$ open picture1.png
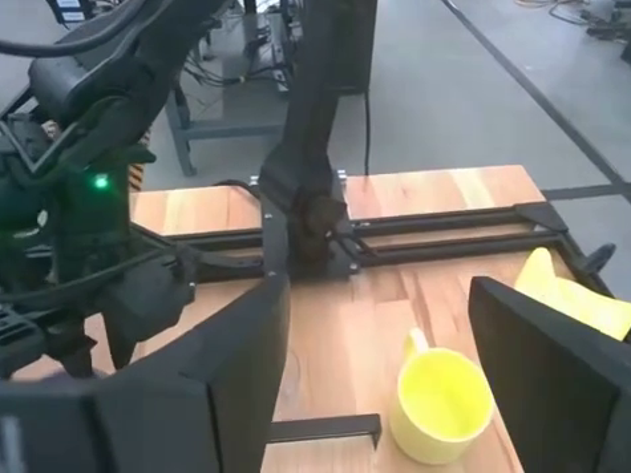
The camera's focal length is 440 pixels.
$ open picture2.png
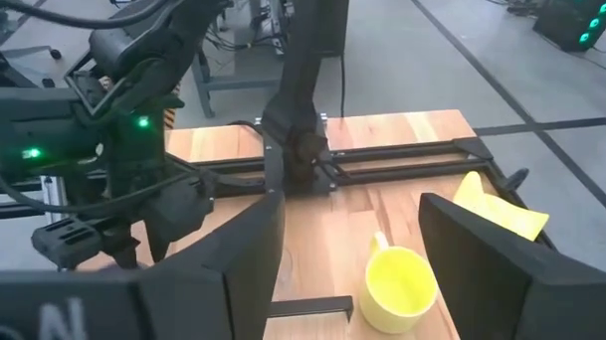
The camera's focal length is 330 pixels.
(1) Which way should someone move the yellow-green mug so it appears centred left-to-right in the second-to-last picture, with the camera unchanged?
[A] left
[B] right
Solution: [A]
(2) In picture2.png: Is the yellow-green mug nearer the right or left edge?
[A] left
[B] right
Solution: [B]
